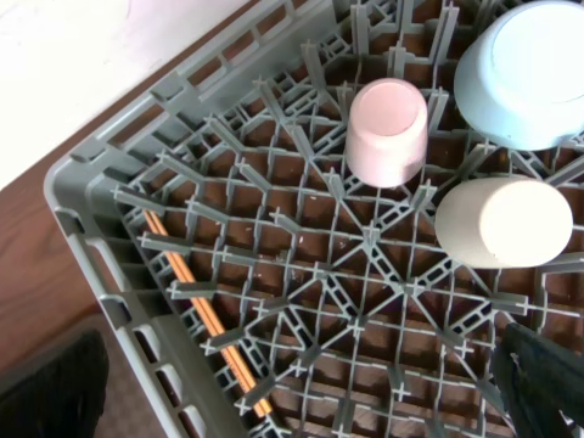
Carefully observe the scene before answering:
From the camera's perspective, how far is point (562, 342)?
337 mm

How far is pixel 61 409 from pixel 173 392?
0.949ft

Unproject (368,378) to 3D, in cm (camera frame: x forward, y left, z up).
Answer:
(36.4, -7.0, -14.8)

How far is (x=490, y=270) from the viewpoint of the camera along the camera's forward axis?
0.351 meters

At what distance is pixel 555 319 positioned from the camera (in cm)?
34.0

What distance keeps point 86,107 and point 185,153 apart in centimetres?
14.0

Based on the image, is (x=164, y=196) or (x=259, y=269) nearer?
(x=259, y=269)

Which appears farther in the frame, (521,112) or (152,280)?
(152,280)

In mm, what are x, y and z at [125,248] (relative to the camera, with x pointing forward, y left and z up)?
(411, 173, -31)

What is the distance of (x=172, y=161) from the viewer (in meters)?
0.404

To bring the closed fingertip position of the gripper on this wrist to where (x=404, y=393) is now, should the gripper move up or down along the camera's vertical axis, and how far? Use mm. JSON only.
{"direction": "down", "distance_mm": 112}

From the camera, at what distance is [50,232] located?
0.466m

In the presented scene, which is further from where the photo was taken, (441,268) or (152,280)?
(152,280)

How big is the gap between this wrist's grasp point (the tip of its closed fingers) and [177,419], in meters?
0.259

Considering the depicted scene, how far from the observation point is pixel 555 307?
33.9 centimetres

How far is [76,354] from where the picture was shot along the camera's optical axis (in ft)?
0.274

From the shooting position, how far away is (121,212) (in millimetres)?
437

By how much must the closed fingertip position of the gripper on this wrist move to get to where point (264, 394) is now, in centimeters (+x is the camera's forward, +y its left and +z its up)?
(24.0, 2.4, -11.5)

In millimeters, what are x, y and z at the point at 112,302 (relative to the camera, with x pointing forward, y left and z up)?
(340, 154, -72)

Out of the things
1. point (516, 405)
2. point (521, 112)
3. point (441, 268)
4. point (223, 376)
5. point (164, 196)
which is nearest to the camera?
point (516, 405)

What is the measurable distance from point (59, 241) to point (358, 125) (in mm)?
374

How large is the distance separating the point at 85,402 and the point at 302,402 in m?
0.319

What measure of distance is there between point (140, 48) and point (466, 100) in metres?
0.345

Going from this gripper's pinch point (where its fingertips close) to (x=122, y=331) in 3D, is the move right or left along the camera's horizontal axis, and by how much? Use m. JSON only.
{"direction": "left", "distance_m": 0.139}

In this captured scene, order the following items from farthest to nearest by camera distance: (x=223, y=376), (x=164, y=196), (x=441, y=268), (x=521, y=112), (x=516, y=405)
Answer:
(x=164, y=196) > (x=223, y=376) > (x=441, y=268) > (x=521, y=112) > (x=516, y=405)

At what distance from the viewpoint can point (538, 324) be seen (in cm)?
33.7

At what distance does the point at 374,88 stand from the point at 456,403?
0.279 m
